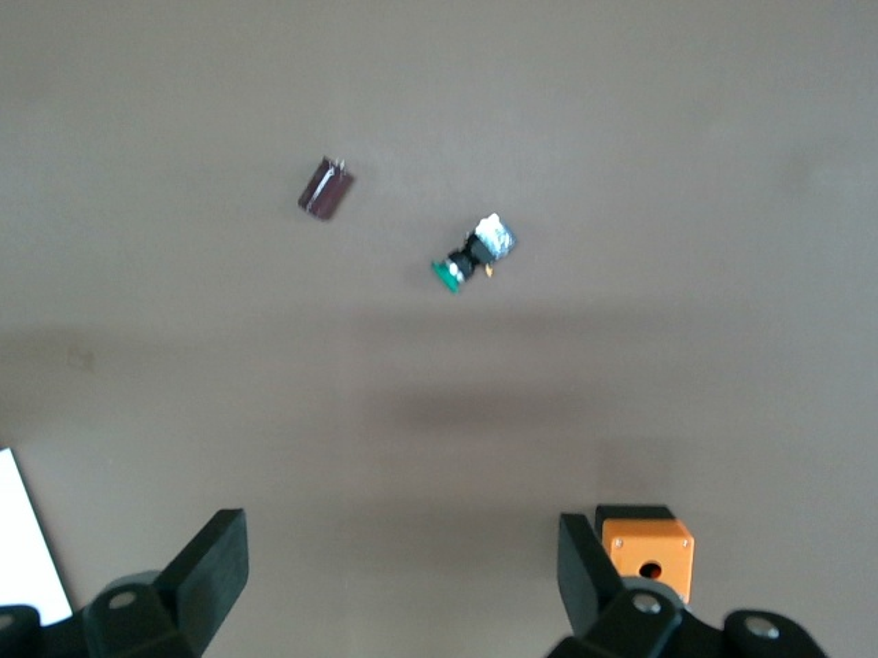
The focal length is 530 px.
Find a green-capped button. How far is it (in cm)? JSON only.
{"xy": [473, 252], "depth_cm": 49.1}
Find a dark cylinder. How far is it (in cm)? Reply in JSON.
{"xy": [325, 187], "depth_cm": 48.7}
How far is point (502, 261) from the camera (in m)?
0.516
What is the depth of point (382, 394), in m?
0.547
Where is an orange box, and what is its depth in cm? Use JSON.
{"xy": [648, 550], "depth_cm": 50.1}
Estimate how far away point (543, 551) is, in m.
0.573
